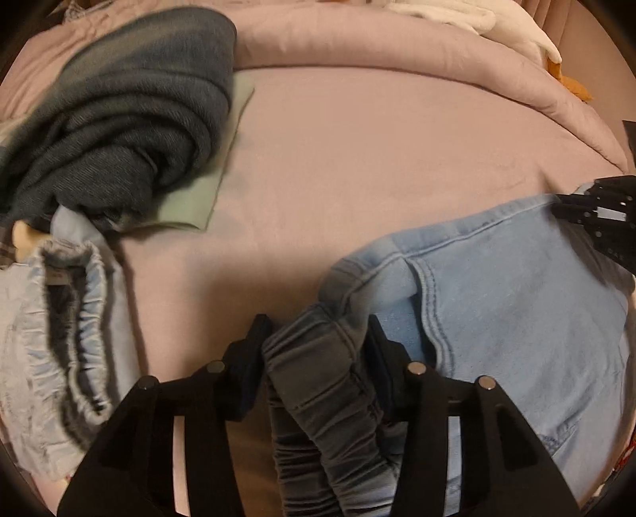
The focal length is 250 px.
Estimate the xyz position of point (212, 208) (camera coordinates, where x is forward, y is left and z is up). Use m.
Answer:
(0.148, 0.071, 0.035)

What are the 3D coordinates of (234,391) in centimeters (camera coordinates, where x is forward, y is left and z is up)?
(6.9, 2.8, -4.2)

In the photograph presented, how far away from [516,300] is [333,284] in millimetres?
127

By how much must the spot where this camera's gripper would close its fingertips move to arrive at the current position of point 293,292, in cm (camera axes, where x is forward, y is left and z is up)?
(0.0, 1.4, 1.8)

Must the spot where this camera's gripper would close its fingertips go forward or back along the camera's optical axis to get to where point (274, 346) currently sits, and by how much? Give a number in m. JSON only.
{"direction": "back", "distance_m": 0.033}

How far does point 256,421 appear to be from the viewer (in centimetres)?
10.3

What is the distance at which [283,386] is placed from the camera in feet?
0.30

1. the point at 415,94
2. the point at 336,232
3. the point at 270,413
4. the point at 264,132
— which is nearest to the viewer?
the point at 270,413

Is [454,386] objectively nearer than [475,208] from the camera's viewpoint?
Yes

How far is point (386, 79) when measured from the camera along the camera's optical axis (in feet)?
0.72

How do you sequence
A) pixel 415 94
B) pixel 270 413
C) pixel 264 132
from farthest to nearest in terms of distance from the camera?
pixel 415 94 → pixel 264 132 → pixel 270 413

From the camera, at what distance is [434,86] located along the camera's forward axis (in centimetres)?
22.4

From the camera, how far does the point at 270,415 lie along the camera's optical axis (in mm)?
97

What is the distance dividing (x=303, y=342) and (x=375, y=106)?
0.22 meters

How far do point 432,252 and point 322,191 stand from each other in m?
0.08

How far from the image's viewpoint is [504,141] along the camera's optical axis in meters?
0.19

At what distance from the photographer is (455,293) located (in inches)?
4.93

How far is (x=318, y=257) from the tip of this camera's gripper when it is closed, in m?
0.04

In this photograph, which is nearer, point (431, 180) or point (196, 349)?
point (196, 349)

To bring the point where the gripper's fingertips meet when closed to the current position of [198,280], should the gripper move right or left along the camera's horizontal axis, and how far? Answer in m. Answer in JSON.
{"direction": "left", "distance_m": 0.072}

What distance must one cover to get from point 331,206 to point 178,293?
0.11 meters

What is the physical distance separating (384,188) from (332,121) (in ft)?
0.27

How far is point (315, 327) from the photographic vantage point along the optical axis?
104 mm

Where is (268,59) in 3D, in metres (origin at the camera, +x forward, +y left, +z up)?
(0.186, 0.053, 0.209)

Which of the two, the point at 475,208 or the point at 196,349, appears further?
the point at 475,208

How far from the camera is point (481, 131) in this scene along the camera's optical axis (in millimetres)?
196

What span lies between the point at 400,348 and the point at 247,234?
0.347ft
